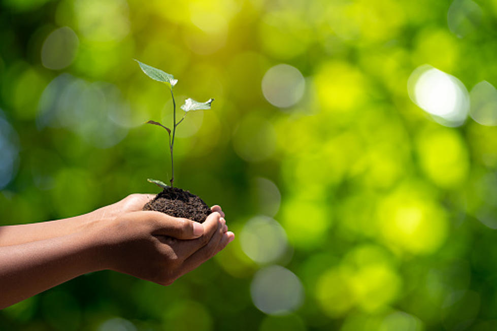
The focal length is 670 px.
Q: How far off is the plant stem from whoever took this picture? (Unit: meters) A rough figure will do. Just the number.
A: 0.84
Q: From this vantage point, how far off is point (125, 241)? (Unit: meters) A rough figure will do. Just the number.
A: 0.72
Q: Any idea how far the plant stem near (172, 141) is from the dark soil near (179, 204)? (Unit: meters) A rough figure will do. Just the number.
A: 0.09
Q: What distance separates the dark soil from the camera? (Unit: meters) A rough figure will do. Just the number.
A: 0.79
